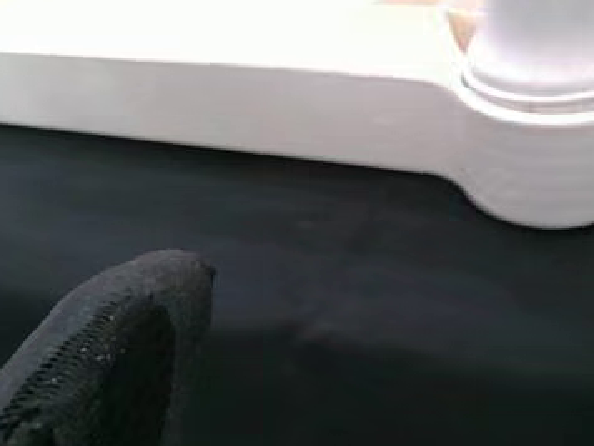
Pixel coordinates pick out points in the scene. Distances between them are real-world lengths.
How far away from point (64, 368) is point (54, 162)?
0.218 m

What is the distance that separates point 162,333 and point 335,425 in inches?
4.44

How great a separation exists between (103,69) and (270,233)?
93 mm

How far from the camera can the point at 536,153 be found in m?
0.177

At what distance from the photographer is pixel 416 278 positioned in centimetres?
18.7

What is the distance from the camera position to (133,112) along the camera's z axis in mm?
257

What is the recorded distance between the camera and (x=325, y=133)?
0.223 m

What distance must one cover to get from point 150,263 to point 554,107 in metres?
0.125

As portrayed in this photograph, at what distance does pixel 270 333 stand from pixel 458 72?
9.3 centimetres

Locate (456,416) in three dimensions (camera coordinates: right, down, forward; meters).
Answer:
(0.040, 0.049, 0.168)

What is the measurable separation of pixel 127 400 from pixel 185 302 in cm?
1.8

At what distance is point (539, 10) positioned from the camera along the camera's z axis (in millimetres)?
164

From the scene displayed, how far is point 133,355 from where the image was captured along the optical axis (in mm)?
76

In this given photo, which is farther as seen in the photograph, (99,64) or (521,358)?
(99,64)

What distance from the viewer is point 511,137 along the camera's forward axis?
178mm

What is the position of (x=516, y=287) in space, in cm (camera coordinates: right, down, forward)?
(5.9, 1.7, 17.7)

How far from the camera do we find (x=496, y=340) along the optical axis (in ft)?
0.551

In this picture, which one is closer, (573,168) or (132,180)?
(573,168)

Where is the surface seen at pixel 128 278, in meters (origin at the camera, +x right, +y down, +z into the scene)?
(-0.020, 0.007, 0.084)

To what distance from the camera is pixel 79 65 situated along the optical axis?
254 mm
